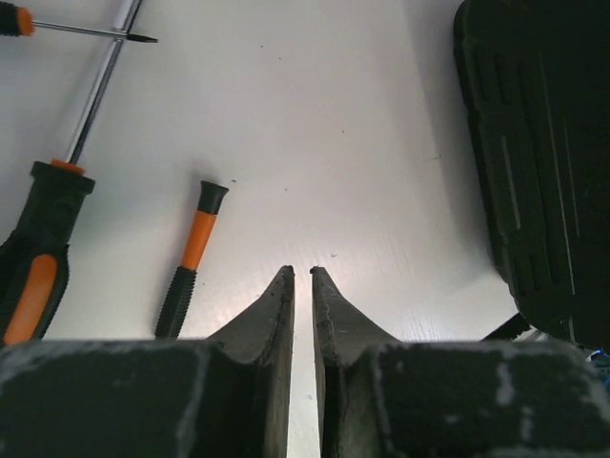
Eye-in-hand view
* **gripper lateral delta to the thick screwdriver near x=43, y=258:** 11.1 centimeters left.
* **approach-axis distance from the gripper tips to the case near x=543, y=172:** 15.6 centimeters.
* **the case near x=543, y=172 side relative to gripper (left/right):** Right.
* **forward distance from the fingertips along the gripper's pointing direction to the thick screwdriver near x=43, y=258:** 1.1 centimeters.
